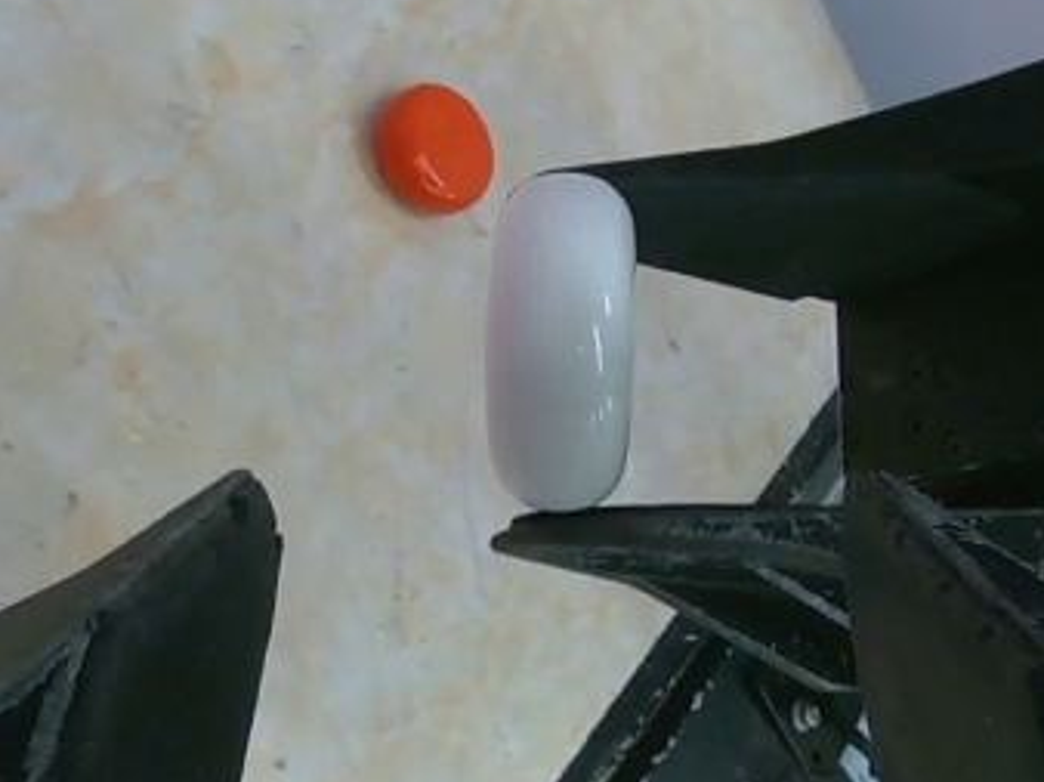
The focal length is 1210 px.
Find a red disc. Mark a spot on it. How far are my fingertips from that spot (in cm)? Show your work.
Where the fingertips would meet: at (560, 503), depth ≈ 14.9 cm
Red disc: at (437, 146), depth ≈ 43.9 cm
Ahead = object depth - fingertip depth = 43.9 - 14.9 = 29.0 cm
Right of the fingertips ≈ -4.3 cm
Down from the fingertips ≈ -9.2 cm
Straight-line distance = √(ahead² + right² + down²) = √(29.0² + (-4.3)² + (-9.2)²) = 30.7 cm
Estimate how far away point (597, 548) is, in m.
0.173
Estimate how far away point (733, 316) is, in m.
0.584
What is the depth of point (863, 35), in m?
0.772
